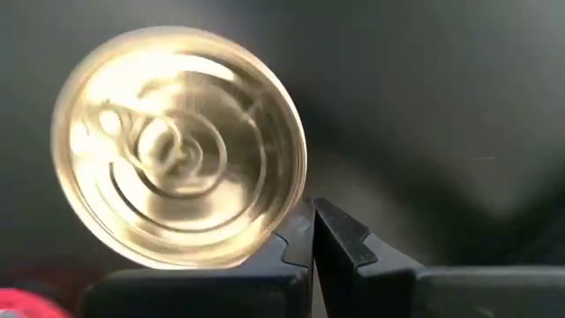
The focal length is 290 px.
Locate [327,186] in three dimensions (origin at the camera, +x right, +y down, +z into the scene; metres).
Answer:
(0.022, 0.014, 0.155)

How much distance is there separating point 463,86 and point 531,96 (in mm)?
37

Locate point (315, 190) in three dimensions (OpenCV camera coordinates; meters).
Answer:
(0.015, 0.016, 0.152)

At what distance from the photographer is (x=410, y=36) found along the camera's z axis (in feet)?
0.444

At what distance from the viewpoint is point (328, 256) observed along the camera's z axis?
3.08 inches

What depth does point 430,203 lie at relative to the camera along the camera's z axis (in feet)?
0.516

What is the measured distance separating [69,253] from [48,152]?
5.9 centimetres

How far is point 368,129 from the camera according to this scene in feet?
0.479

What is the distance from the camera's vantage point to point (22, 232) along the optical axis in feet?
0.507

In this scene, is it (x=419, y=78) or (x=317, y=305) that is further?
(x=317, y=305)

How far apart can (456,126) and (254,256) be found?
133mm

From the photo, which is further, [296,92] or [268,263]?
[296,92]

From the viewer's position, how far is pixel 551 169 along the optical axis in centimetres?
15.3

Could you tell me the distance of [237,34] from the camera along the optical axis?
132 mm

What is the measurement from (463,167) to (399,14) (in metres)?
0.085

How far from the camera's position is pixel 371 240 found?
0.070 metres

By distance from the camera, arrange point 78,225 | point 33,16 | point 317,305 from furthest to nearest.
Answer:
point 317,305 > point 78,225 > point 33,16
